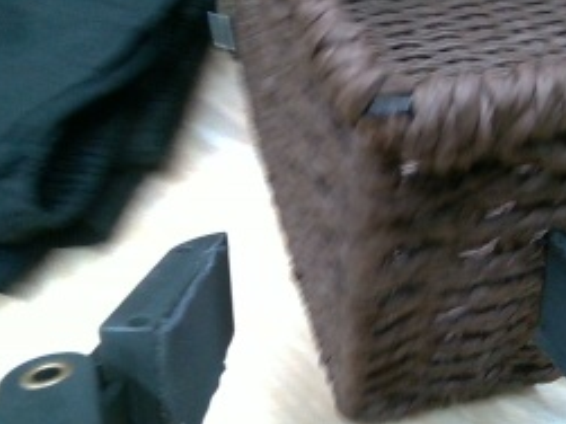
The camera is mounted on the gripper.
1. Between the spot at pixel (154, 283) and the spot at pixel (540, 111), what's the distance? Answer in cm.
7.3 centimeters.
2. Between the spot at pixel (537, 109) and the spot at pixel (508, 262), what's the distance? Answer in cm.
3.0 centimeters.
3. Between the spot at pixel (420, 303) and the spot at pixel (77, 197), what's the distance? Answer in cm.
15.4 centimeters.
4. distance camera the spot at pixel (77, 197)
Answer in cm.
21.3 centimeters.
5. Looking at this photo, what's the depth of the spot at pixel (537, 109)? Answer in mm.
85 millimeters.
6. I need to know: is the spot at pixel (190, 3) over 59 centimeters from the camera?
No.
